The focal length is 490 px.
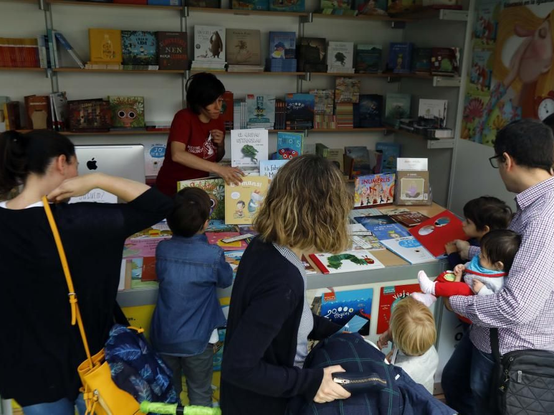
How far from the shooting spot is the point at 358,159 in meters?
5.24

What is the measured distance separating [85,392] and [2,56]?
3839 millimetres

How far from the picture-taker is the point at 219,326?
2079mm

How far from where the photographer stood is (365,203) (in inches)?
120

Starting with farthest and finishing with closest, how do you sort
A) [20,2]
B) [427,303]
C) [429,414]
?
[20,2], [427,303], [429,414]

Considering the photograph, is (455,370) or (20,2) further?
(20,2)

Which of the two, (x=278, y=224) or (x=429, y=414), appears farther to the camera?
(x=429, y=414)

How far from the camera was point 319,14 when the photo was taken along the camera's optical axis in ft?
15.8

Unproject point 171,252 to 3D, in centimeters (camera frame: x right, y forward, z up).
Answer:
(-41, 194, -18)

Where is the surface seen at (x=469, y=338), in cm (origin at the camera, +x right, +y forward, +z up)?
(81, 206, -55)

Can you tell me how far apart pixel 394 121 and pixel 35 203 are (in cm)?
424

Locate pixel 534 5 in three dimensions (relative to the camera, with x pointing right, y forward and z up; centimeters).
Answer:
(180, 341, 141)

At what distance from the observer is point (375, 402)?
1.26 m

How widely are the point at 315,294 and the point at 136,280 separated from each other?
80 centimetres

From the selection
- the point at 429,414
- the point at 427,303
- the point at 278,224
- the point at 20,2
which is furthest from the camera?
the point at 20,2

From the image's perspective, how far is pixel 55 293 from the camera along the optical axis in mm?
1392

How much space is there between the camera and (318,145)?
4982mm

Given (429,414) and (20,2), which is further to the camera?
(20,2)

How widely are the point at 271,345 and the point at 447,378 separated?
4.44 ft

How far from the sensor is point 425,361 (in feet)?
6.18

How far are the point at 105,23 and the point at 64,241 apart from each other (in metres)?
3.82

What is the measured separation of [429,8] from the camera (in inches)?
166

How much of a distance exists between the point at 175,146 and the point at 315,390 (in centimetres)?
212
